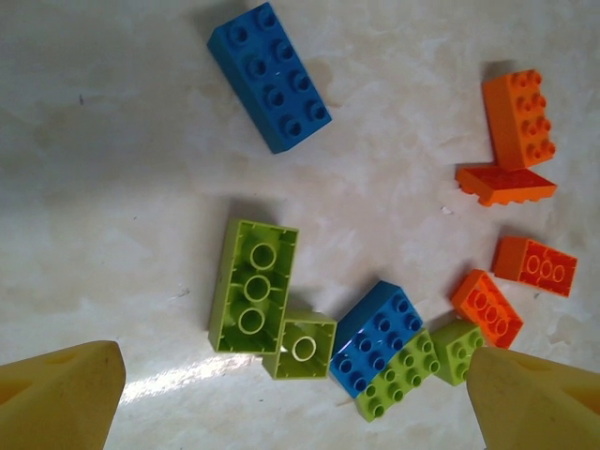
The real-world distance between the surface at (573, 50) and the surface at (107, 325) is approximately 39 cm.
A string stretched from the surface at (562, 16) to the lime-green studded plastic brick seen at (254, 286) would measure 32 cm.
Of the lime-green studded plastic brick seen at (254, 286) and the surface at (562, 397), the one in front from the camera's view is the surface at (562, 397).
